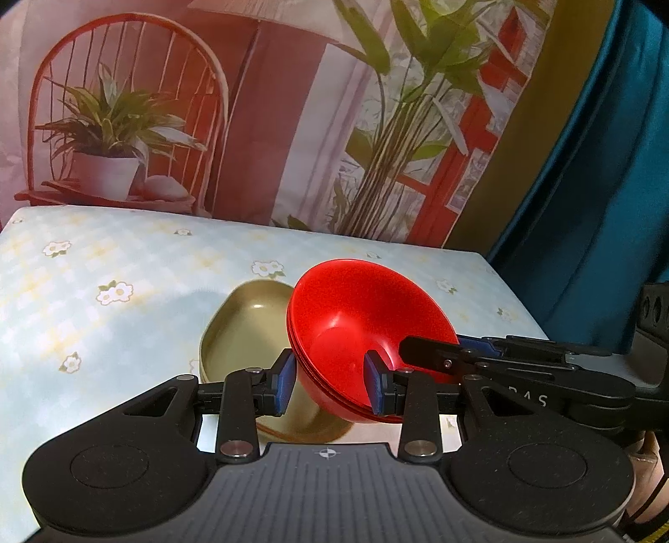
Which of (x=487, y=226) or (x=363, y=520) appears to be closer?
(x=363, y=520)

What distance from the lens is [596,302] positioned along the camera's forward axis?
41.6 centimetres

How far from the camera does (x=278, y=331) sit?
304mm

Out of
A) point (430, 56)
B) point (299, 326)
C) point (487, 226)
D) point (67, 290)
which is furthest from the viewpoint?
point (487, 226)

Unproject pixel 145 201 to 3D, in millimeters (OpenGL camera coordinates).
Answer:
(-331, 145, -483)

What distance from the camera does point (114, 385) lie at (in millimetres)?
220

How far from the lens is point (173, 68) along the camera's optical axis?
1.146 ft

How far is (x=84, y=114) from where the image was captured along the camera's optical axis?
1.131 feet

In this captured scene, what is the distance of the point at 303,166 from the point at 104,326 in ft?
1.328

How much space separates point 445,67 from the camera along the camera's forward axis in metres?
0.419

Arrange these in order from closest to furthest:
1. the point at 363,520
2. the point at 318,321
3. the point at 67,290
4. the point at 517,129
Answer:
1. the point at 363,520
2. the point at 318,321
3. the point at 67,290
4. the point at 517,129

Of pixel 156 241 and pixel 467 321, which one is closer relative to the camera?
pixel 156 241

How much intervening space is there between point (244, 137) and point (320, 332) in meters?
0.397

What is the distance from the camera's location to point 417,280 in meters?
0.507

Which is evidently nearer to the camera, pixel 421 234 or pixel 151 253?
pixel 151 253

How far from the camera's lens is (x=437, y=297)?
491 mm

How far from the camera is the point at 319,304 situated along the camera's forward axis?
200mm

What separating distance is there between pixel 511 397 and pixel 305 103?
49.2cm

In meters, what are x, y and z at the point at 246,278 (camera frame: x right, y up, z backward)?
(-0.103, 0.005, -0.384)

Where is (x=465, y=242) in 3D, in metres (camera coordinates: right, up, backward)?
(0.342, 0.101, -0.727)

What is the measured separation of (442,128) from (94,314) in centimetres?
60.5

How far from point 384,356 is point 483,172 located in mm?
551

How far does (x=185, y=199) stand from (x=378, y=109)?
374 mm
